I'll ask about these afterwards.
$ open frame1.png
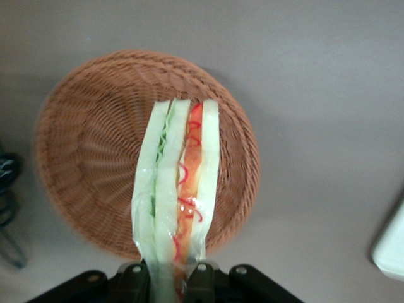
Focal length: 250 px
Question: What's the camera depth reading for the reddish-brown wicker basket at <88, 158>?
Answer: 355 mm.

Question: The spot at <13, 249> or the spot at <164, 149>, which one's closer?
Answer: The spot at <164, 149>.

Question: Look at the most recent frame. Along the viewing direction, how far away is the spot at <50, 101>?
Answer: 296 mm.

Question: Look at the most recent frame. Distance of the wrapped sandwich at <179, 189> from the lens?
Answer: 135 mm.

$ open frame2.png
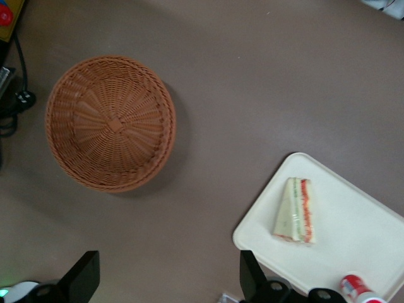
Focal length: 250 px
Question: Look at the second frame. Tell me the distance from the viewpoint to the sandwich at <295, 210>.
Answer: 505 mm.

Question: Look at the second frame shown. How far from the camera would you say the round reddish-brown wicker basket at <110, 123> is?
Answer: 561 mm.

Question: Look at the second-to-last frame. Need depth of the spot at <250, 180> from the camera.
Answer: 300 mm.

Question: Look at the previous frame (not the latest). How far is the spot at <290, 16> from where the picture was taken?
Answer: 292 mm.

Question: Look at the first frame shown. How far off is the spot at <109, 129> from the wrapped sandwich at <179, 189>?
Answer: 241 mm.

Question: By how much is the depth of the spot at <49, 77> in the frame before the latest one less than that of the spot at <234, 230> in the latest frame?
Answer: 233 mm.

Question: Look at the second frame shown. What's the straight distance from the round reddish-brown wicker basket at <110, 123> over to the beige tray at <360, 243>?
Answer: 630 mm.

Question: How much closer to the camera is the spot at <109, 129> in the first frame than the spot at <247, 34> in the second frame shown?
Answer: 201 mm.

